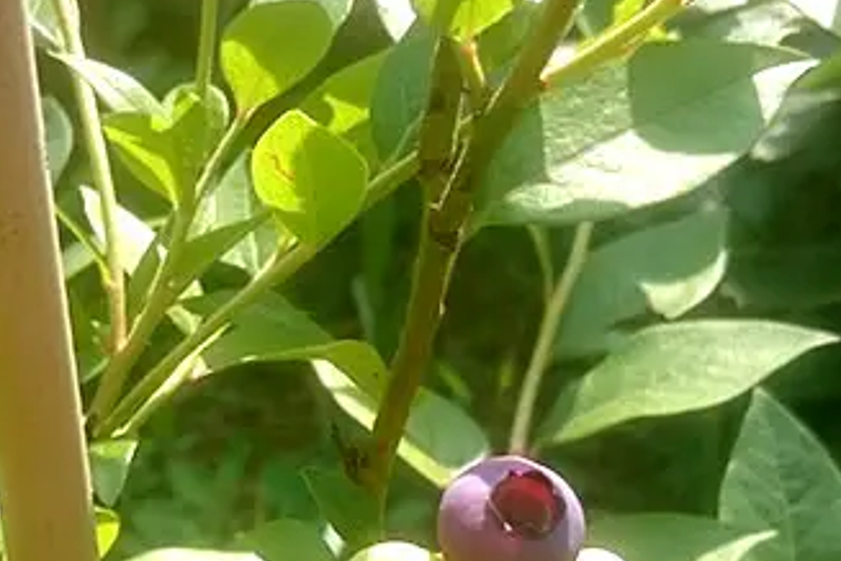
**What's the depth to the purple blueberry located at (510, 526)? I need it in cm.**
31.1

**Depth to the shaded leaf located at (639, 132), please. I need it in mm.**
323

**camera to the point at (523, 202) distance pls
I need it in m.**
0.319

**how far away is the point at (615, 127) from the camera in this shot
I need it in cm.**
32.4

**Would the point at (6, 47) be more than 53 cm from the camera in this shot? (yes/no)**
No.

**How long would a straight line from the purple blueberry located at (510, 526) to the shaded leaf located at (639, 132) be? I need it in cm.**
4.7

